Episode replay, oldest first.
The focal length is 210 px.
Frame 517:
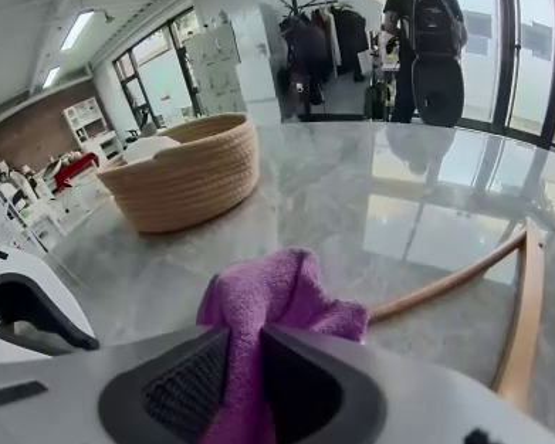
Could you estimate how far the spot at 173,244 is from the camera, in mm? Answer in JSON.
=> {"estimate_mm": 226}
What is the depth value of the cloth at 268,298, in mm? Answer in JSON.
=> {"estimate_mm": 105}
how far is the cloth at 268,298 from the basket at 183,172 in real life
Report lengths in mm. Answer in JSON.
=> {"estimate_mm": 156}
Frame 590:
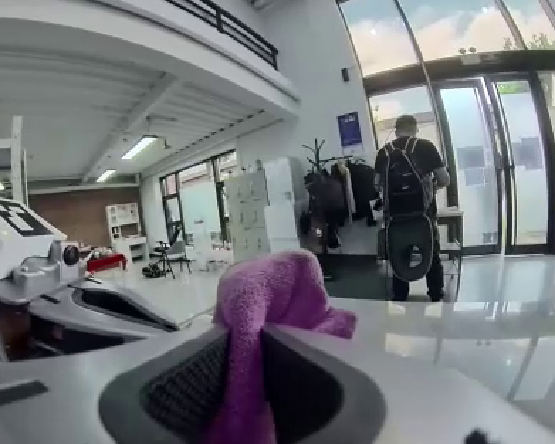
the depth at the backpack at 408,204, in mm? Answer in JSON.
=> {"estimate_mm": 1468}
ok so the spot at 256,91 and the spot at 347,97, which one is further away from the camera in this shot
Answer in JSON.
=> {"estimate": "spot at 347,97"}
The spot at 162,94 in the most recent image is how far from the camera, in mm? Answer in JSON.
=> {"estimate_mm": 1974}
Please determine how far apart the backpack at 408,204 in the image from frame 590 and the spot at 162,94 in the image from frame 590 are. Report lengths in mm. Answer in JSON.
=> {"estimate_mm": 2622}
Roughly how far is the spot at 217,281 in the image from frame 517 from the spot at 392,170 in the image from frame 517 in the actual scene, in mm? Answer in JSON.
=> {"estimate_mm": 282}
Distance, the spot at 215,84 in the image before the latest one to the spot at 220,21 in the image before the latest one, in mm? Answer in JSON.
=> {"estimate_mm": 894}
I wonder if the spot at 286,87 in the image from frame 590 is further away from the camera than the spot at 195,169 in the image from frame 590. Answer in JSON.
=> {"estimate": false}
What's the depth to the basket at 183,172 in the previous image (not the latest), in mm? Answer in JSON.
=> {"estimate_mm": 197}
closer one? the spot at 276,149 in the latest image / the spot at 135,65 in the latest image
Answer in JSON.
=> {"estimate": "spot at 135,65 in the latest image"}
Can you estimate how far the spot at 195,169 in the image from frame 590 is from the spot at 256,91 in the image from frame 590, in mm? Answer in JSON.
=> {"estimate_mm": 3057}
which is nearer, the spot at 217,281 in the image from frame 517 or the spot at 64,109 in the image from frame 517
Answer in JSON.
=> {"estimate": "spot at 217,281 in the image from frame 517"}
